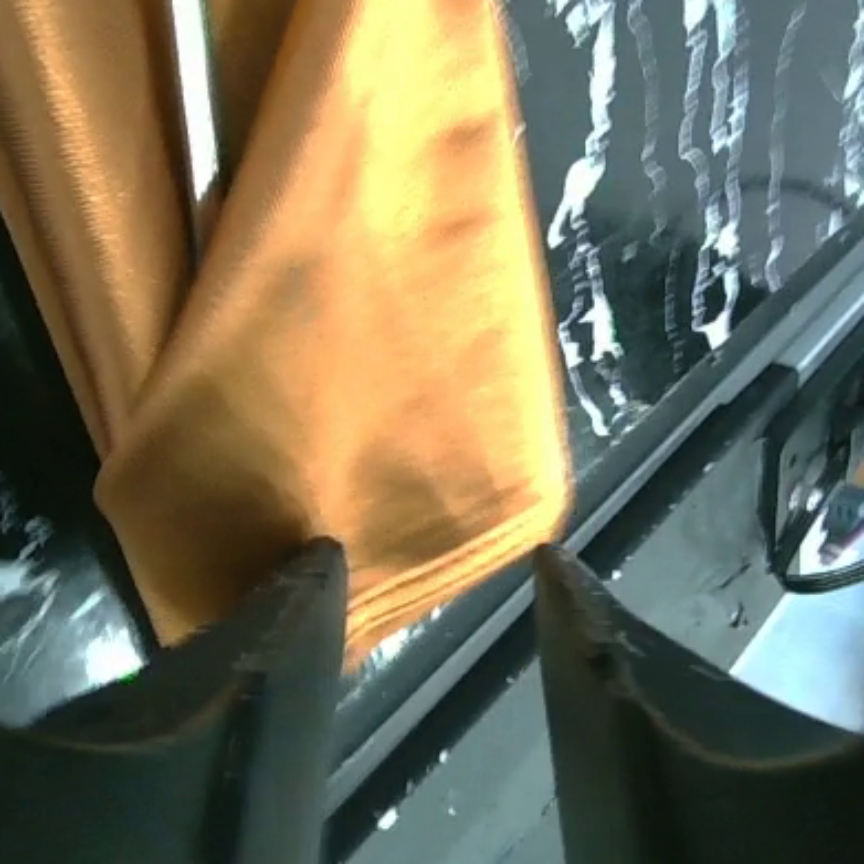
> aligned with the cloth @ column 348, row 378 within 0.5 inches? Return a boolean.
false
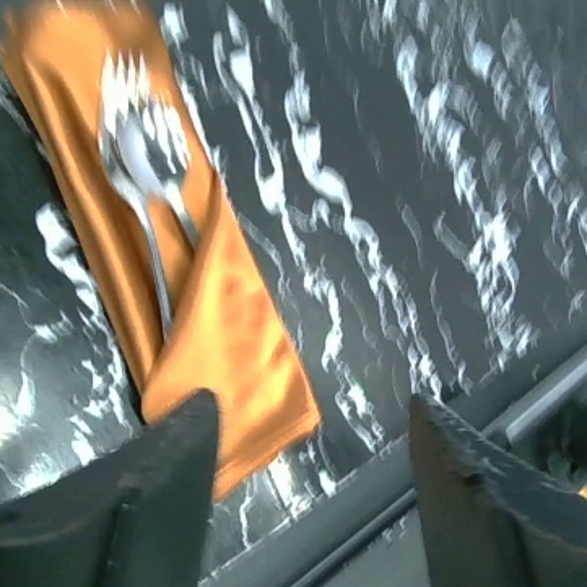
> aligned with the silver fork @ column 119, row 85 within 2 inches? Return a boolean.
false
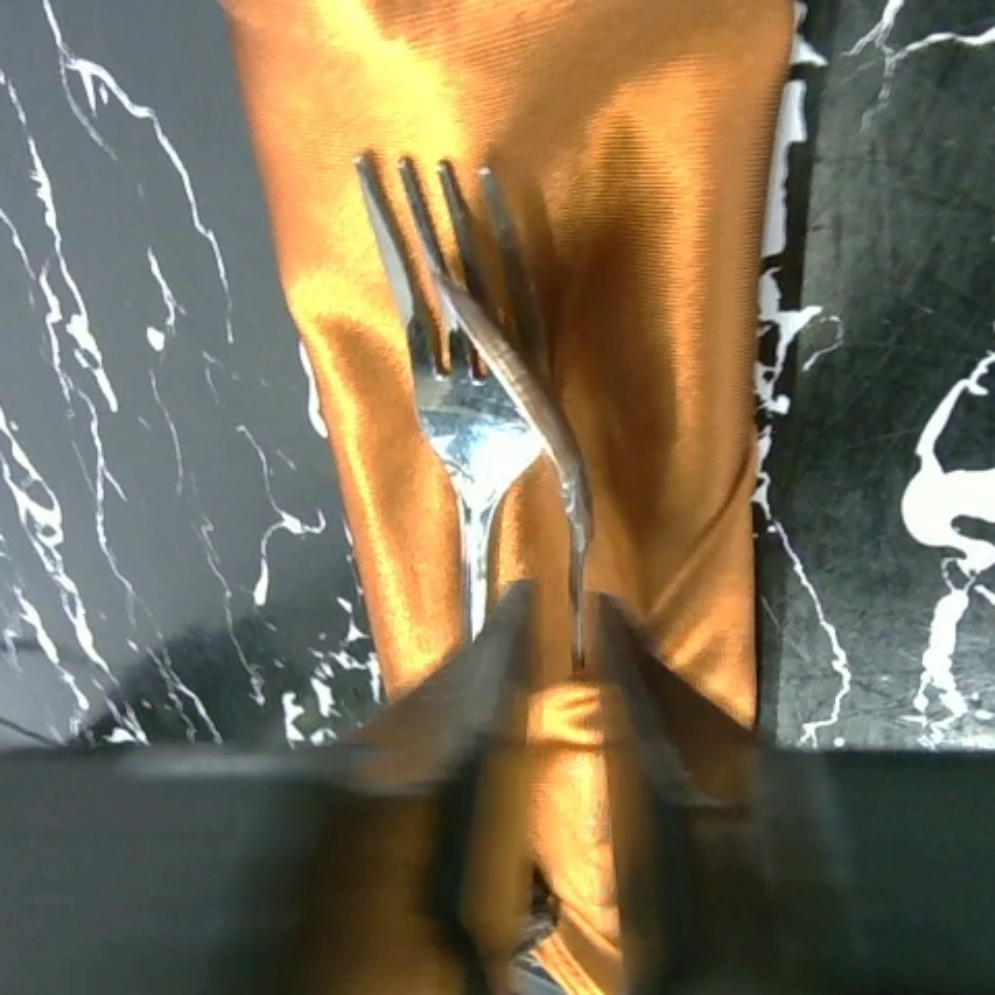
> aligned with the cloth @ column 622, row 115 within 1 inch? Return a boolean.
false
